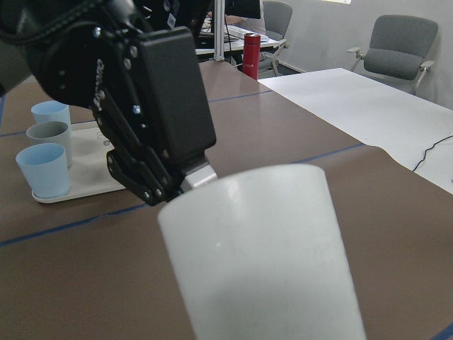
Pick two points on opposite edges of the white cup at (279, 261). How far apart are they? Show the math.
Real size ~ 8.7 cm
Endpoints: (180, 286), (343, 246)
Apparent size = sqrt((343 - 180)**2 + (286 - 246)**2) = 168 px
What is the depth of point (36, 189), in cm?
57.2
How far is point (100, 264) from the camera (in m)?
0.477
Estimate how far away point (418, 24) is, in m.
2.375
